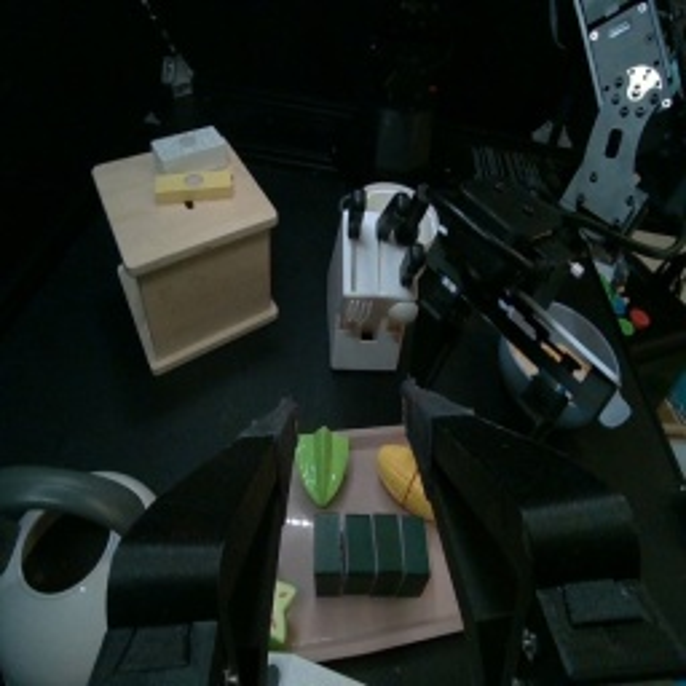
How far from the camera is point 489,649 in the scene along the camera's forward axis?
9.9 centimetres

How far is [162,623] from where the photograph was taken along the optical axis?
6.9 cm

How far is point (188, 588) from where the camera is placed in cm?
6.9

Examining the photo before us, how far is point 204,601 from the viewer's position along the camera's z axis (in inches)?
2.71
